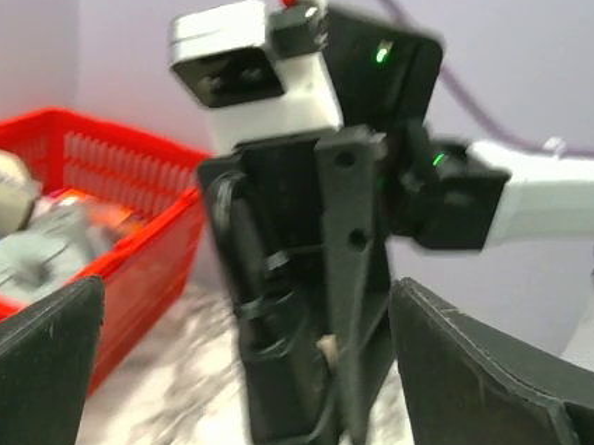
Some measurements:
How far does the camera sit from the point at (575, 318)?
84.4 centimeters.
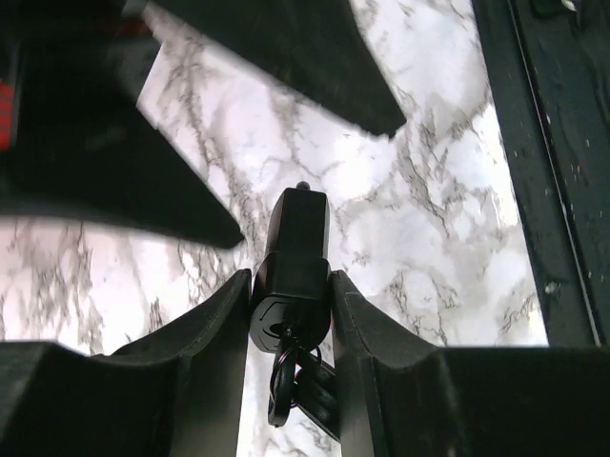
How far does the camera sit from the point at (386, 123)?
9.6 centimeters.
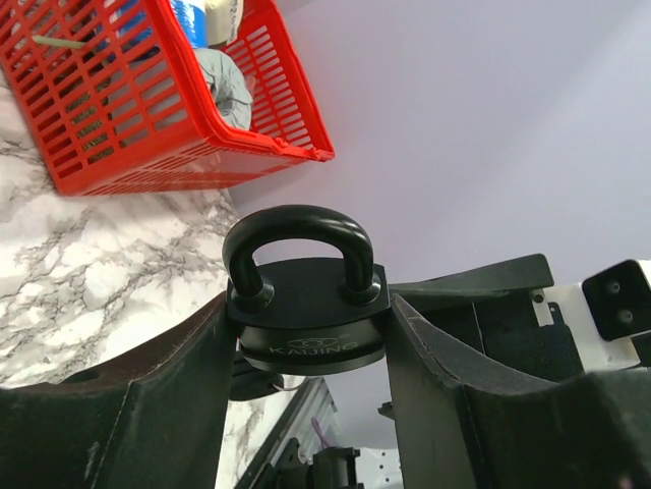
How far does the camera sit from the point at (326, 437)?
86.0 centimeters.
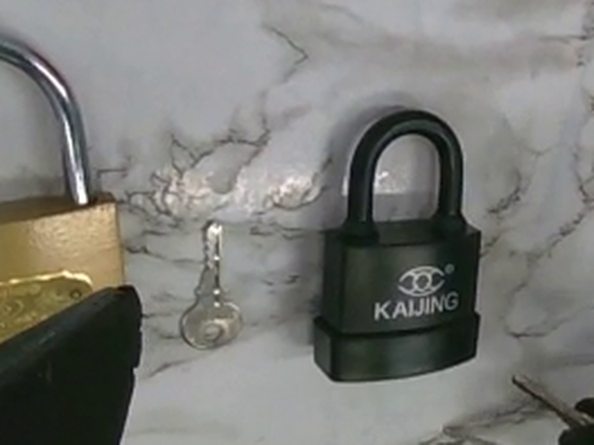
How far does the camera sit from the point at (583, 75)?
31.8 centimeters.
